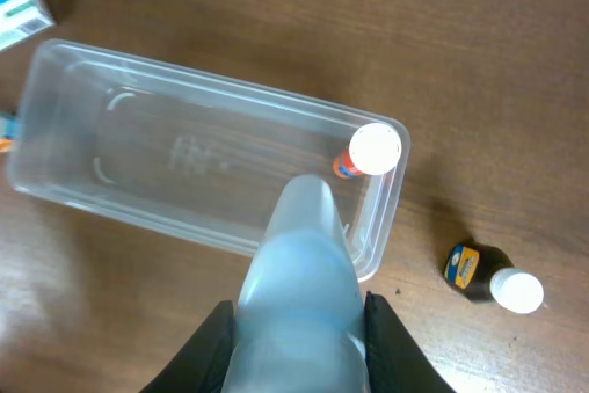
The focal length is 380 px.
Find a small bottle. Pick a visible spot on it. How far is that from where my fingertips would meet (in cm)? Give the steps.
Where the fingertips would meet: at (281, 321), depth ≈ 9.5 cm
Small bottle: at (482, 275), depth ≈ 31.0 cm
Ahead = object depth - fingertip depth = 31.0 - 9.5 = 21.5 cm
Right of the fingertips ≈ 16.7 cm
Down from the fingertips ≈ 4.2 cm
Distance = √(ahead² + right² + down²) = √(21.5² + 16.7² + 4.2²) = 27.5 cm
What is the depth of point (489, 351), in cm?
38.1
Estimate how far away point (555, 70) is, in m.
0.382
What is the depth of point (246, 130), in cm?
40.2
